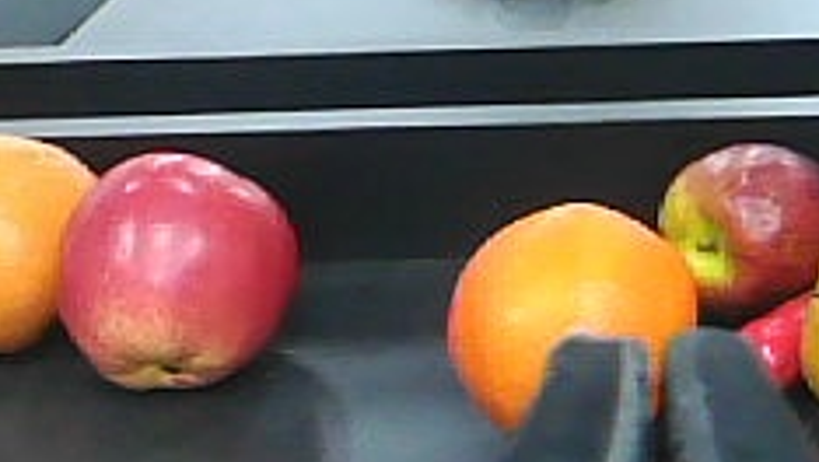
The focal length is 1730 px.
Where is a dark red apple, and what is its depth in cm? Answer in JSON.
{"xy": [180, 260], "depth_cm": 68.8}
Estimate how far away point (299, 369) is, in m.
0.735
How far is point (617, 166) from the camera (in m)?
0.804
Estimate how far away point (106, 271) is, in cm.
68.6
